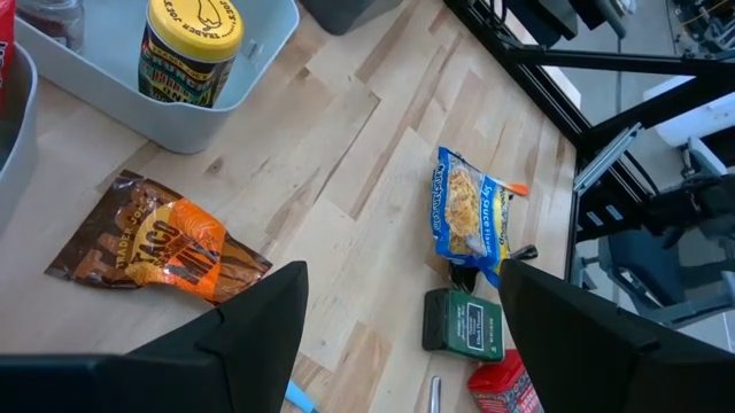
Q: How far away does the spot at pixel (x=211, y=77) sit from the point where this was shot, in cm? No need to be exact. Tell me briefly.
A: From the lens, the spot at pixel (x=211, y=77) is about 23 centimetres away.
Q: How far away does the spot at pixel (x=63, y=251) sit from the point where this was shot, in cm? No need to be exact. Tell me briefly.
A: From the lens, the spot at pixel (x=63, y=251) is about 23 centimetres away.
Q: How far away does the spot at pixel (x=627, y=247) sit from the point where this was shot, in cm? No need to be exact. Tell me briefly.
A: From the lens, the spot at pixel (x=627, y=247) is about 148 centimetres away.
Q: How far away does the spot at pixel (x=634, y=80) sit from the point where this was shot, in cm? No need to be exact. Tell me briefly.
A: From the lens, the spot at pixel (x=634, y=80) is about 364 centimetres away.
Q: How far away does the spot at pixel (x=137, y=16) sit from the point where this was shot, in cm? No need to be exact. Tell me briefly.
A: From the lens, the spot at pixel (x=137, y=16) is about 30 centimetres away.
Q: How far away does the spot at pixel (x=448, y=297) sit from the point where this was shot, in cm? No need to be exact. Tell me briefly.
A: From the lens, the spot at pixel (x=448, y=297) is about 36 centimetres away.
